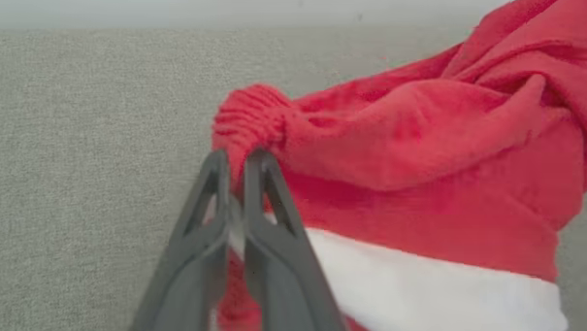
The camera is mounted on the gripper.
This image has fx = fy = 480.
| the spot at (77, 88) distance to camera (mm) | 292 |
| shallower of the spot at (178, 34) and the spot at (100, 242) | spot at (100, 242) |
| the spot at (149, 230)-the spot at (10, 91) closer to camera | spot at (149, 230) |
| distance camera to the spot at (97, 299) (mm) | 211 |
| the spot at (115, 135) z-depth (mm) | 271 |
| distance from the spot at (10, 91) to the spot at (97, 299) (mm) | 156 |
